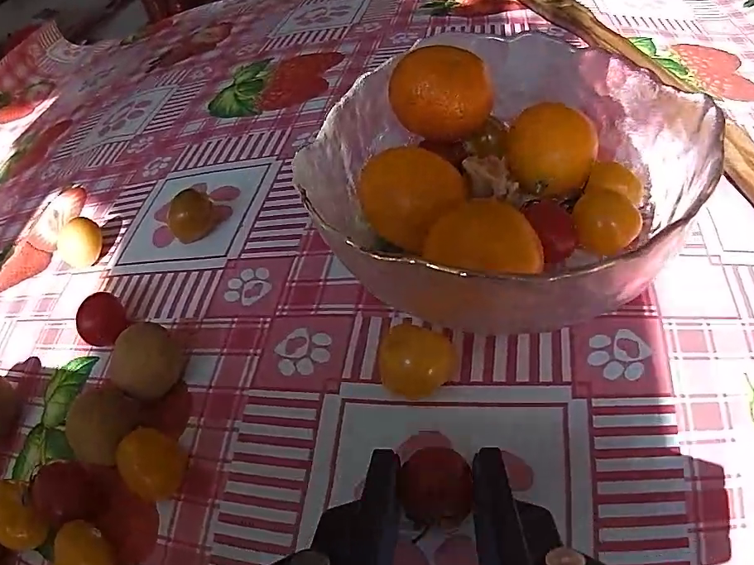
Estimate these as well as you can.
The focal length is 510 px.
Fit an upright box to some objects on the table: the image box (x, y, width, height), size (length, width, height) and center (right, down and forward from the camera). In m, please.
brown round fruit: [65, 385, 76, 81]; [0.022, 0.021, 0.021]; [-0.087, 0.046, 0.142] m
brown round fruit: [108, 323, 77, 78]; [0.021, 0.021, 0.021]; [-0.075, 0.027, 0.155] m

